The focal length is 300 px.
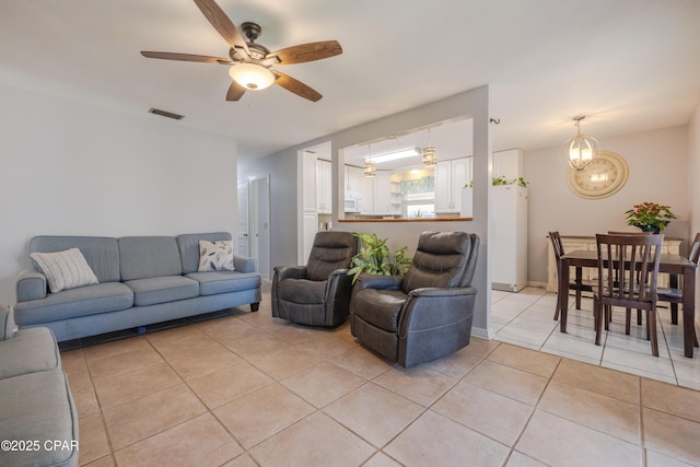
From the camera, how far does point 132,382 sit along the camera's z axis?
2.06 meters

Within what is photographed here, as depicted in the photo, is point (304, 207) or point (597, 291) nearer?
point (597, 291)

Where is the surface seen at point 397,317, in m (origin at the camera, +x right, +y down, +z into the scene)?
(0.36, 0.63, 2.22)

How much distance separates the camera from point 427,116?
3305 millimetres

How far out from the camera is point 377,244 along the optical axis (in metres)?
3.38

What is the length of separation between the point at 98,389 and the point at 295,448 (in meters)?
1.49

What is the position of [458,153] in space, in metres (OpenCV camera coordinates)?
(2.07, -1.52, 5.63)

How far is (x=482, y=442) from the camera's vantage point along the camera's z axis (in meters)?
1.49

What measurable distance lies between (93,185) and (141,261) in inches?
40.7

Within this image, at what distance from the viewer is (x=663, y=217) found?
13.0 feet

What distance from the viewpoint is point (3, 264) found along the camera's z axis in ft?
9.47

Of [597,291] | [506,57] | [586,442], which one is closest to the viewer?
[586,442]

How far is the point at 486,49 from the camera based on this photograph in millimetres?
2260

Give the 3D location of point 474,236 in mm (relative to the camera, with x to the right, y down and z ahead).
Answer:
(1096, 29, 2607)

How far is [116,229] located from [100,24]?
236cm

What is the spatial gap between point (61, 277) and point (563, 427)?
3.99 metres

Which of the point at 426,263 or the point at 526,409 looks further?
the point at 426,263

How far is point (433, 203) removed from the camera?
21.8ft

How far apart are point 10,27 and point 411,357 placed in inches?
143

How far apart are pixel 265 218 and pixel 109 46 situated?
12.1ft

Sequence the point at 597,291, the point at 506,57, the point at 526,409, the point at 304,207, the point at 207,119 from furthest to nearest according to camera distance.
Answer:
1. the point at 304,207
2. the point at 207,119
3. the point at 597,291
4. the point at 506,57
5. the point at 526,409

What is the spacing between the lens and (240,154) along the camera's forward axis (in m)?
5.73

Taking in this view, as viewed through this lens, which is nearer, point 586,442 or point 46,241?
point 586,442
